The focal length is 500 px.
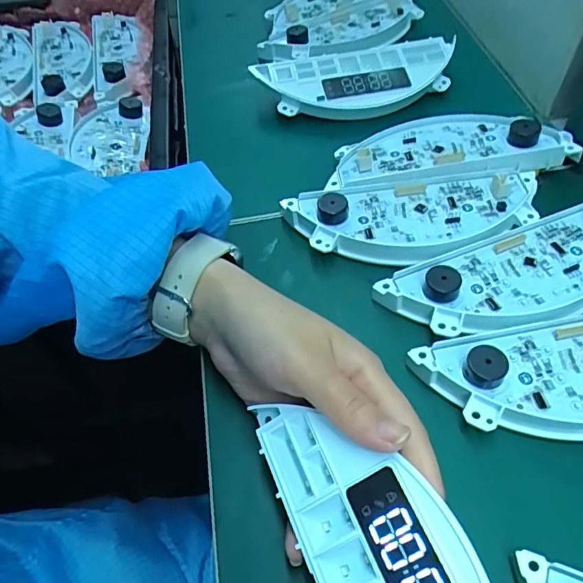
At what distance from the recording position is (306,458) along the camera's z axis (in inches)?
9.03

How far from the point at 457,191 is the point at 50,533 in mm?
402

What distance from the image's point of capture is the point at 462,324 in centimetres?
29.1

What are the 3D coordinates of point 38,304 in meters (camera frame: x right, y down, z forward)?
(-0.138, 0.007, 0.271)

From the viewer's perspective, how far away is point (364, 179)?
0.367 metres

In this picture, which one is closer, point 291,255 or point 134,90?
point 291,255

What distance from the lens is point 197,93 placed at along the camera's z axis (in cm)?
56.8

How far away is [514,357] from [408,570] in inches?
5.32

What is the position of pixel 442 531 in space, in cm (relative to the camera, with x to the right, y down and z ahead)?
(5.8, 9.3, 19.3)

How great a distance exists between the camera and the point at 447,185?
363 millimetres

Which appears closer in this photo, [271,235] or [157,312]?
[157,312]

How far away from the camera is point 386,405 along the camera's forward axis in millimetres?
229

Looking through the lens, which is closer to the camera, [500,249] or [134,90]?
[500,249]

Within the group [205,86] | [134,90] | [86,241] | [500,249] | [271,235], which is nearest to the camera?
[86,241]

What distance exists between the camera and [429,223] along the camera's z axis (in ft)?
1.116

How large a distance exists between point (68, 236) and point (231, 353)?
102mm

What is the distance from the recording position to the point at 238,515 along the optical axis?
254 millimetres

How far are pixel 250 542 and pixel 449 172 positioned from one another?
279mm

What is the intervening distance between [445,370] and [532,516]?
80 millimetres

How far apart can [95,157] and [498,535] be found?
1.309ft

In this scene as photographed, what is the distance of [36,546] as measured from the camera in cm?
38.0

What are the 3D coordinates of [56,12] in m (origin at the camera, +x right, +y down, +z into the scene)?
(-0.285, -0.339, 0.603)

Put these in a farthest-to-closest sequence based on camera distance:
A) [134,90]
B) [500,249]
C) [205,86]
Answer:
[205,86], [134,90], [500,249]
